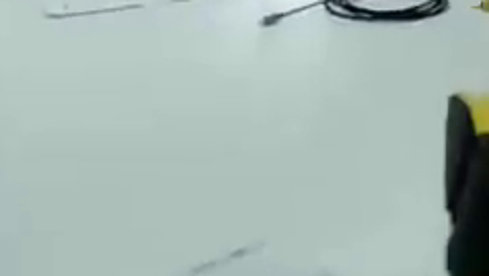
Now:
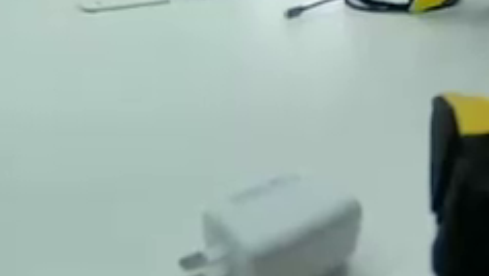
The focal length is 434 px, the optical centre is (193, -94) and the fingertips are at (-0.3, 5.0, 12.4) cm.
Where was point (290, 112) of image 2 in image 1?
[270, 128]
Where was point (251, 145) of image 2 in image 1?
[229, 165]
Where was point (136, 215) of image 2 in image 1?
[110, 239]
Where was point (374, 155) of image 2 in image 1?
[361, 178]
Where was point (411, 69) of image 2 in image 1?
[398, 81]
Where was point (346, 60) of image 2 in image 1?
[328, 71]
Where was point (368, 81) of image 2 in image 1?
[352, 94]
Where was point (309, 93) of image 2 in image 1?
[289, 107]
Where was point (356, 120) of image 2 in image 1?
[340, 138]
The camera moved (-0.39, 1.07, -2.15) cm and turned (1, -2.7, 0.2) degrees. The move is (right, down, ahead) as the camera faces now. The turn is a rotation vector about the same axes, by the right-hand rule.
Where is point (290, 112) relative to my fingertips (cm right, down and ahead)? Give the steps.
Match in image 1: (270, 128)
Lens distortion: too large to triangulate
Estimated depth ≈ 25.5 cm
Right of the camera ≈ 6.3 cm
Down from the camera ≈ 13.4 cm
Offset = (right, down, depth) - fingertips = (6.3, 13.4, 25.5) - (-0.3, 5.0, 12.4) = (6.6, 8.4, 13.1) cm
Between the fingers? no
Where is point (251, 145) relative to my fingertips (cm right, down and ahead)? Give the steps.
Match in image 1: (229, 165)
Lens distortion: too large to triangulate
Estimated depth ≈ 21.9 cm
Right of the camera ≈ 3.3 cm
Down from the camera ≈ 13.6 cm
Offset = (right, down, depth) - fingertips = (3.3, 13.6, 21.9) - (-0.3, 5.0, 12.4) = (3.6, 8.6, 9.5) cm
Between the fingers? no
